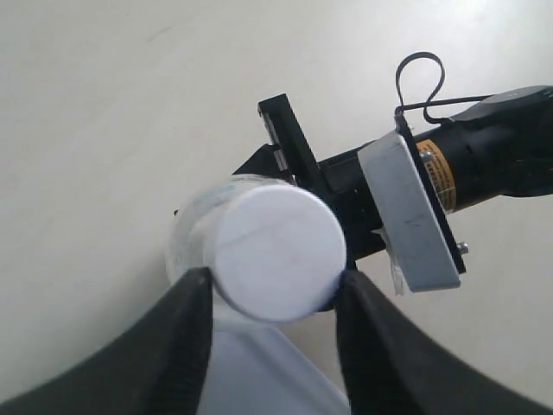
Prompt: Relative to the gripper's fingertips, what are the x, y and z of the label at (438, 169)? Camera axes x right, y down, z forward; units inches.
Response: [3.5, -1.7, 4.7]

